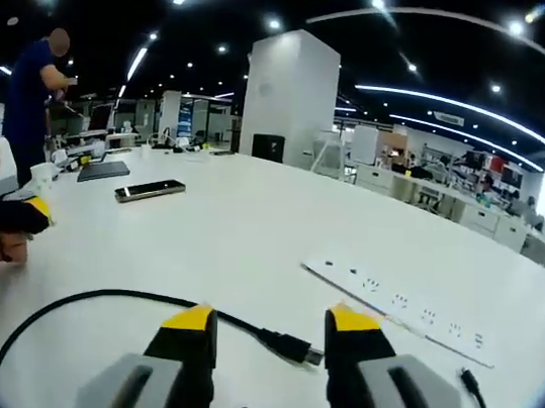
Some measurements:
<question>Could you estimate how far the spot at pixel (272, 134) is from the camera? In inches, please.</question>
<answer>The spot at pixel (272, 134) sits about 100.1 in away.</answer>
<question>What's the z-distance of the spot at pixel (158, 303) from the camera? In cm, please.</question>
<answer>It's 15.9 cm away.</answer>
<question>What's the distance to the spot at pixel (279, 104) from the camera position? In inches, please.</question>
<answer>100.6 in or so.</answer>
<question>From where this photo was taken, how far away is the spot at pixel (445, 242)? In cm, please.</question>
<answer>Around 36.3 cm.</answer>
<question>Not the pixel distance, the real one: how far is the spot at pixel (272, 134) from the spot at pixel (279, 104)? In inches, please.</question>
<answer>It's about 17.6 in.</answer>
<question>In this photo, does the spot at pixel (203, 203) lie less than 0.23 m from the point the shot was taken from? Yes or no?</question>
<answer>no</answer>
